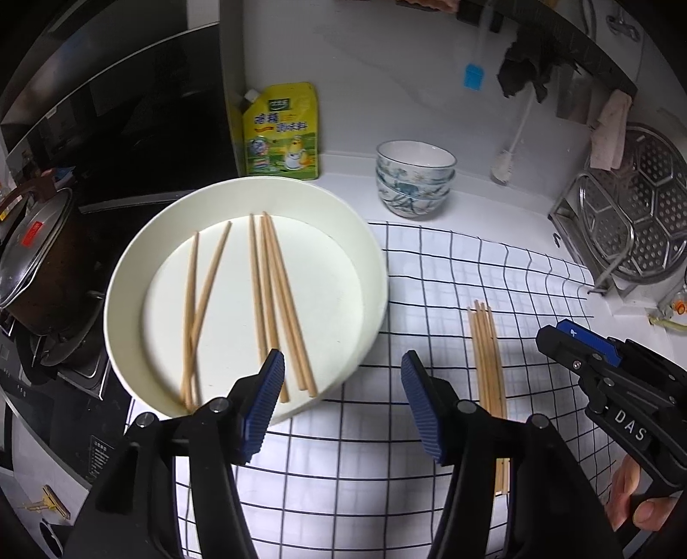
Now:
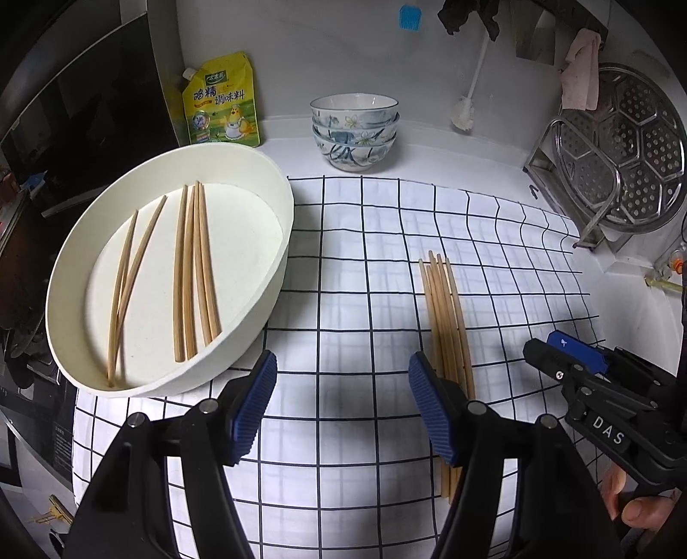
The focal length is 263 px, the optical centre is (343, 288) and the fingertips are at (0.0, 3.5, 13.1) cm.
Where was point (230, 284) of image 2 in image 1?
[315, 326]
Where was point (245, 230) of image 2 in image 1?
[322, 271]
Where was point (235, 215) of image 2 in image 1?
[310, 253]
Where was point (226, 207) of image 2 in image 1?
[299, 243]
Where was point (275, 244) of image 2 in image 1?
[354, 287]
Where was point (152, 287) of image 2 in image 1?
[229, 318]
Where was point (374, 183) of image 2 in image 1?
[431, 234]
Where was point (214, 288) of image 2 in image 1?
[299, 327]
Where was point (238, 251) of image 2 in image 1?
[319, 292]
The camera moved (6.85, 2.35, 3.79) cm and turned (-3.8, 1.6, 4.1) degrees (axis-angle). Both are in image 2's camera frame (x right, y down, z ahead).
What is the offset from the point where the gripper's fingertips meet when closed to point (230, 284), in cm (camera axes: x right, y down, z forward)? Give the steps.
Same point in image 1: (315, 326)
Lens distortion: too large to triangulate
Depth ~ 22.3 cm
Right of the camera ~ -10.2 cm
Down from the camera ~ -0.4 cm
From the fingertips = (right, down, depth) - fingertips = (-10.2, -0.4, 22.3) - (0.0, 3.5, 13.1) = (-10.2, -3.9, 9.2) cm
If I closed now, would that point be between the fingertips? no
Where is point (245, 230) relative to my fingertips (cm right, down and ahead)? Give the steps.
Same point in image 1: (322, 271)
Lens distortion: too large to triangulate
Depth ~ 25.7 cm
Right of the camera ~ -10.2 cm
Down from the camera ~ -6.0 cm
From the fingertips = (right, down, depth) - fingertips = (-10.2, -6.0, 25.7) - (0.0, 3.5, 13.1) = (-10.2, -9.5, 12.6) cm
If I closed now, would that point be between the fingertips? no
